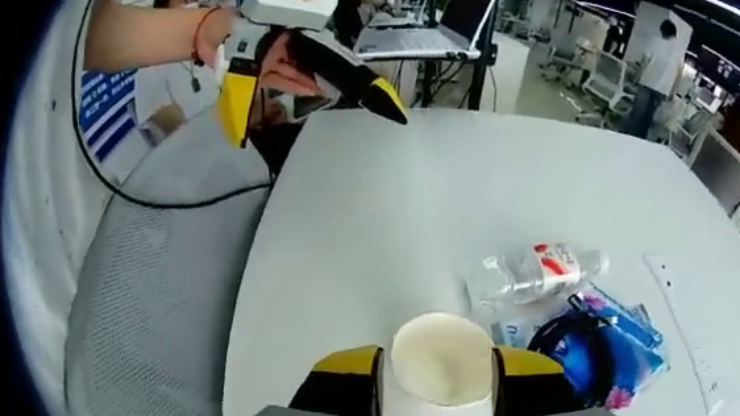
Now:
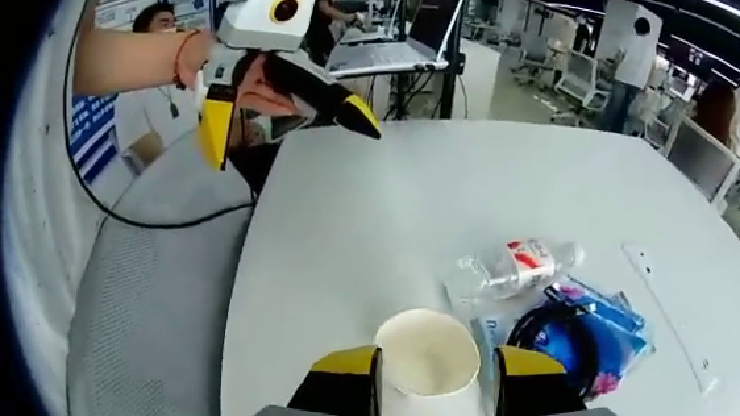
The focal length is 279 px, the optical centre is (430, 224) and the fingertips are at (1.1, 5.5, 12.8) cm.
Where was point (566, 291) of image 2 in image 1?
[589, 301]
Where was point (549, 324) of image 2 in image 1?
[570, 334]
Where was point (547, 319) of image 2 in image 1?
[568, 328]
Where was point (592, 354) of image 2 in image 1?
[608, 367]
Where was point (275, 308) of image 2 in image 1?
[287, 298]
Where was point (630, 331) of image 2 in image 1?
[647, 346]
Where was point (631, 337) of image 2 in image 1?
[648, 353]
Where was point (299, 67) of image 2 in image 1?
[325, 47]
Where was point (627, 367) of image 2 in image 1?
[641, 384]
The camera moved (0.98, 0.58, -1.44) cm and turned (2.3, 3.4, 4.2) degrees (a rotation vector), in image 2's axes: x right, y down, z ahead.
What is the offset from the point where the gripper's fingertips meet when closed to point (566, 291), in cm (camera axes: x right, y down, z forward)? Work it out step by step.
Same point in image 1: (589, 301)
Lens distortion: too large to triangulate
Depth by eye ≈ 28.8 cm
Right of the camera ≈ 15.8 cm
Down from the camera ≈ 7.7 cm
Offset = (right, down, depth) - fingertips = (15.8, 7.7, 28.8) - (1.1, 5.5, 12.8) = (14.7, 2.2, 16.0) cm
Between the fingers? no
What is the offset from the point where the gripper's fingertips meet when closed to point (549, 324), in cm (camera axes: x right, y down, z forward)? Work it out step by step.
Same point in image 1: (570, 334)
Lens distortion: too large to triangulate
Depth by eye ≈ 25.0 cm
Right of the camera ≈ 12.1 cm
Down from the camera ≈ 10.1 cm
Offset = (right, down, depth) - fingertips = (12.1, 10.1, 25.0) - (1.1, 5.5, 12.8) = (11.0, 4.6, 12.2) cm
Between the fingers? no
